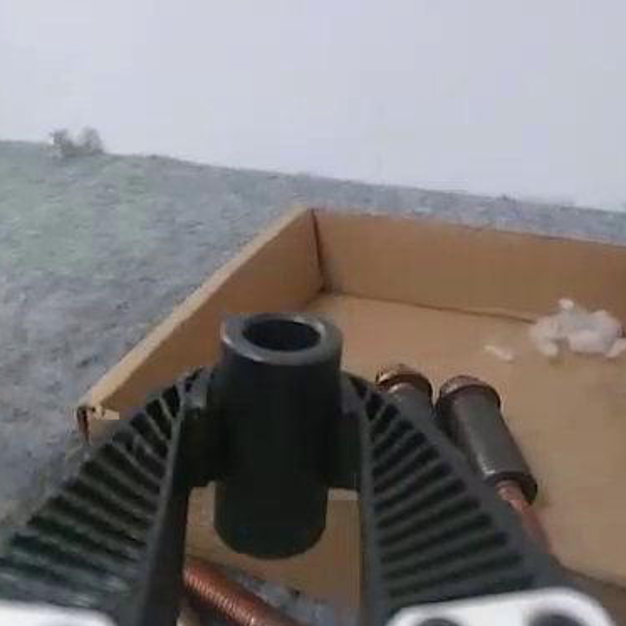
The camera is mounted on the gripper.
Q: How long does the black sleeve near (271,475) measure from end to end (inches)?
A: 1.5
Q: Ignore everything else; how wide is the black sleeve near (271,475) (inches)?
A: 0.7
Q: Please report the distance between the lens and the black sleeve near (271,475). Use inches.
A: 4.4
